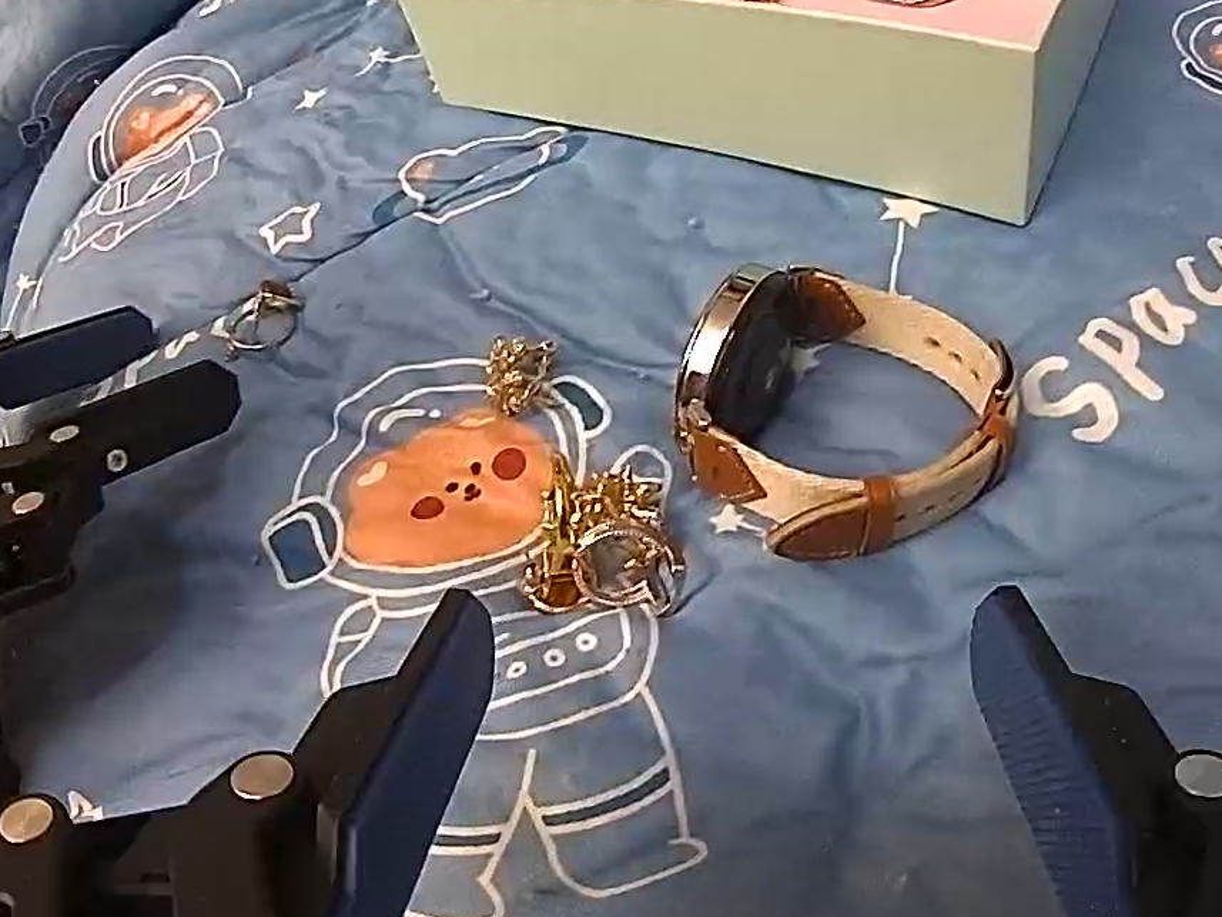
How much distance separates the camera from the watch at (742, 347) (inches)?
I'd say 6 inches.
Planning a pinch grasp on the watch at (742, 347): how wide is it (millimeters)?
Just about 61 millimeters.
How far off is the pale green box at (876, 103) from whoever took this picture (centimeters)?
19 centimeters.
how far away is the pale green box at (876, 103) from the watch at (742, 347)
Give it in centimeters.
roughly 7 centimeters
